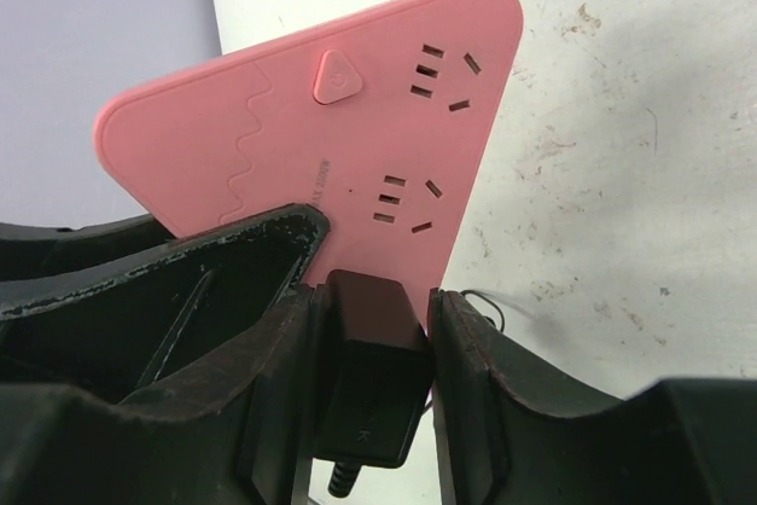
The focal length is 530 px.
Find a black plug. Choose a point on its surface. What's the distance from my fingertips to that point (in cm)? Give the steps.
Where the fingertips would meet: at (376, 296), depth ≈ 14.9 cm
Black plug: at (374, 354), depth ≈ 12.4 cm
Forward = object depth - fingertip depth = 12.4 - 14.9 = -2.5 cm
Right of the fingertips ≈ 0.0 cm
Down from the fingertips ≈ 1.1 cm
Distance = √(forward² + right² + down²) = √((-2.5)² + 0.0² + 1.1²) = 2.7 cm
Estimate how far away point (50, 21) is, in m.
0.612
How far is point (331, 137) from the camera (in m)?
0.158
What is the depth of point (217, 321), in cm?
15.5
